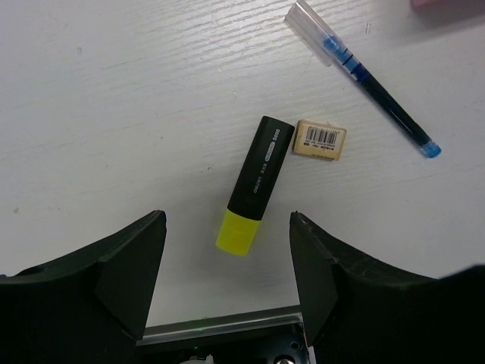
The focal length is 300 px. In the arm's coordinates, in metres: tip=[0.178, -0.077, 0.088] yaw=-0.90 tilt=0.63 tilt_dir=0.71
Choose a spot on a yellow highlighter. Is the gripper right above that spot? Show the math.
Yellow highlighter: at (250, 197)
Spot straight below the gripper: (233, 182)
Gap right in the picture ≈ 0.012 m
Gap up in the picture ≈ -0.009 m
Picture right, in the arm's axes = (cos(yaw), sin(yaw)) = (cos(-0.90), sin(-0.90)) = (0.622, -0.783)
Picture up, in the arm's axes = (-sin(yaw), cos(yaw)) = (0.783, 0.622)
Move = gap right × picture right + gap up × picture up = 0.012 × (0.622, -0.783) + (-0.009) × (0.783, 0.622) = (0.000, -0.015) m
New position = tip + move = (0.178, -0.077) + (0.000, -0.015) = (0.178, -0.092) m
Length of the move = √(0.000² + (-0.015)²) = 0.015 m
Lined up (within 0.02 m)? 0.015 < 0.02, so yes
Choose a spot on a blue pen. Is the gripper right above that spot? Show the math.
Blue pen: at (301, 17)
Spot straight below the gripper: (233, 182)
Gap right in the picture ≈ 0.045 m
Gap up in the picture ≈ 0.111 m
Picture right, in the arm's axes = (cos(yaw), sin(yaw)) = (cos(-0.90), sin(-0.90)) = (0.622, -0.783)
Picture up, in the arm's axes = (-sin(yaw), cos(yaw)) = (0.783, 0.622)
Move = gap right × picture right + gap up × picture up = 0.045 × (0.622, -0.783) + 0.111 × (0.783, 0.622) = (0.115, 0.034) m
New position = tip + move = (0.178, -0.077) + (0.115, 0.034) = (0.293, -0.043) m
Length of the move = √(0.115² + 0.034²) = 0.120 m
Lined up (within 0.02 m)? 0.120 ≥ 0.02, so no
